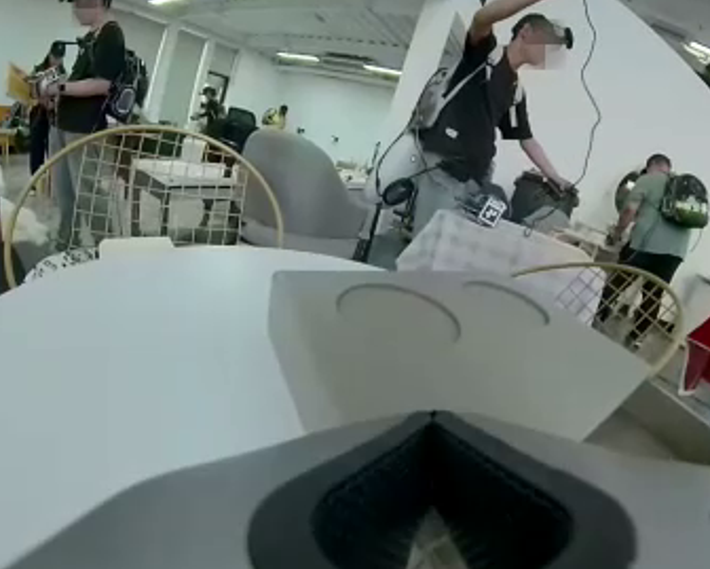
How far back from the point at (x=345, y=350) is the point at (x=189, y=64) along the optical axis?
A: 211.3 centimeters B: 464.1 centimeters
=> B
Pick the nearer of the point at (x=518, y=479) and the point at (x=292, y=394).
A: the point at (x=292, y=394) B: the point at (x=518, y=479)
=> B
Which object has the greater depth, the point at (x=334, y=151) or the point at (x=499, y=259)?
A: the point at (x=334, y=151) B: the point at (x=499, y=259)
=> A
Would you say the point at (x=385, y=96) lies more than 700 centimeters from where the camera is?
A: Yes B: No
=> B
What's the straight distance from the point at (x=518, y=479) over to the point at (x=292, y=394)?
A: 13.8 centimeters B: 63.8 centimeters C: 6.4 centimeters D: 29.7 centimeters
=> A
